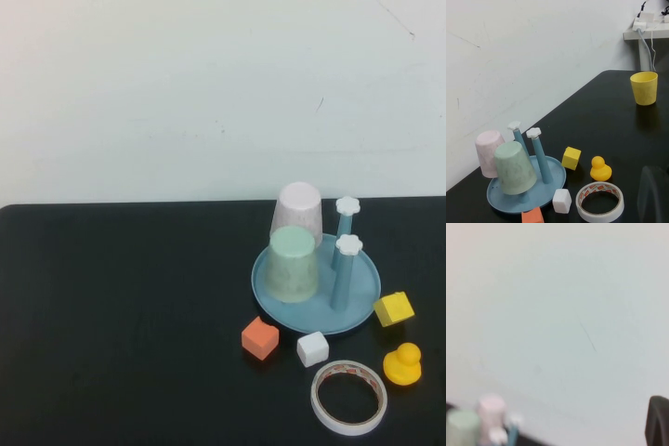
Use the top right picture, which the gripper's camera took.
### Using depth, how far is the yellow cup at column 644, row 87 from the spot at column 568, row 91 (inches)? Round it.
Straight line: 12 in.

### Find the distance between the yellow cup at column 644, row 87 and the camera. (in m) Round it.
0.84 m.

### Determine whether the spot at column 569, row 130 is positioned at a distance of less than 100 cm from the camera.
Yep.

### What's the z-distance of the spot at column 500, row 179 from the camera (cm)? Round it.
Somewhere near 55 cm.

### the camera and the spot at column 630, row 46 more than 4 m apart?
Nope.

